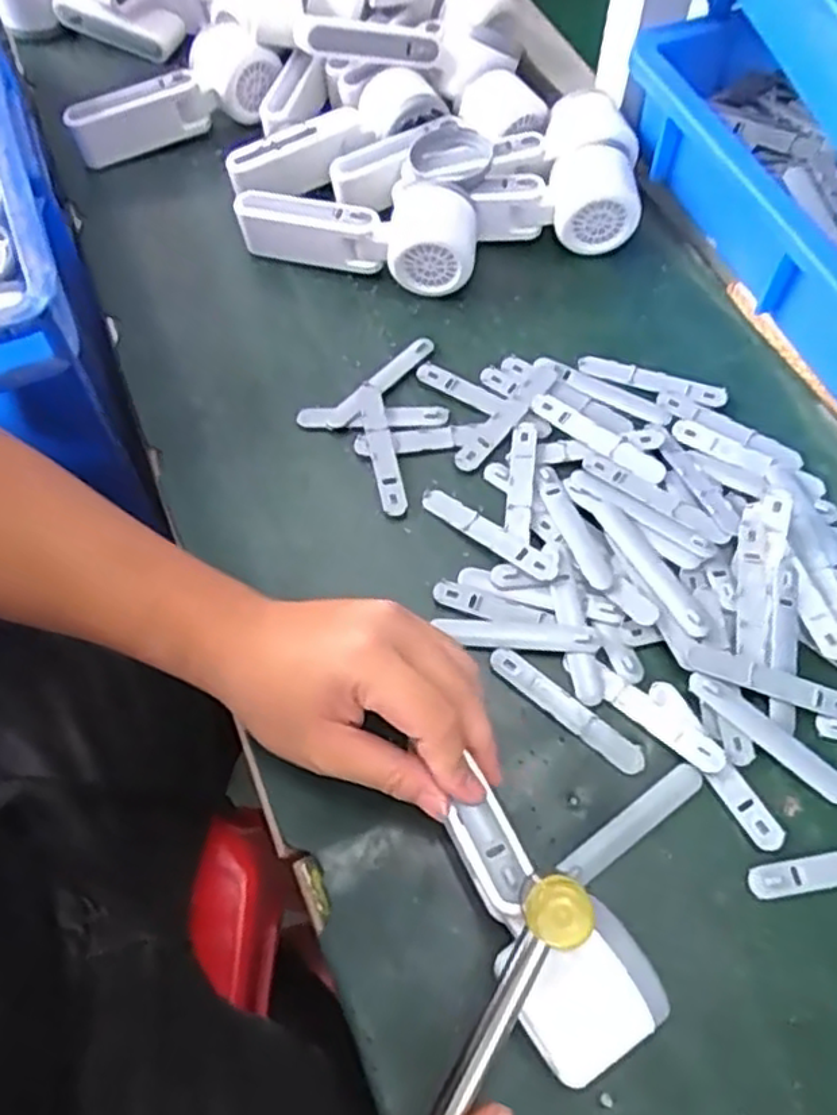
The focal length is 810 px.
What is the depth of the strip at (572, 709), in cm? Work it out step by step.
Endpoints: (490, 653), (644, 769)
Actual size ≈ 10.3 cm
Size in the image = sqrt((644 - 490)^2 + (769 - 653)^2) = 193 px
Depth = focal length * actual size / size in the image = 810 * 10.3 / 193 = 43.2 cm
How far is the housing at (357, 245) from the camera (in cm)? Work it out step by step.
Endpoints: (243, 240), (477, 240)
Actual size ≈ 16.4 cm
Size in the image = 477 - 243 = 234 px
Depth = focal length * actual size / size in the image = 810 * 16.4 / 234 = 56.8 cm
